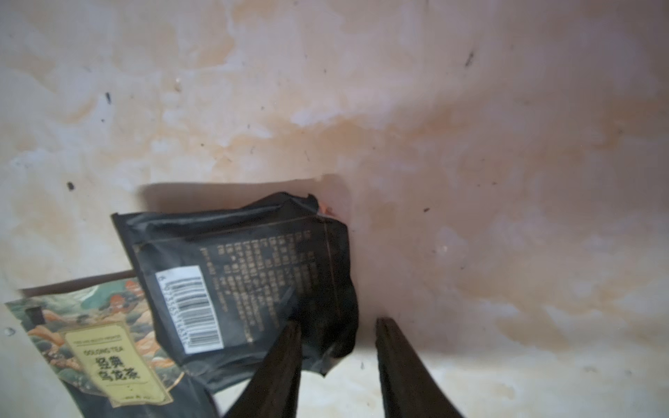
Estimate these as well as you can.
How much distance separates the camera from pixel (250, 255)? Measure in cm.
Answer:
8.3 cm.
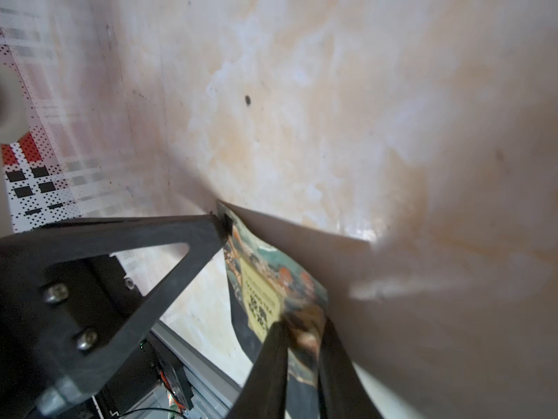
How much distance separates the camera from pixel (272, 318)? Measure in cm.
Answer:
10.2 cm.
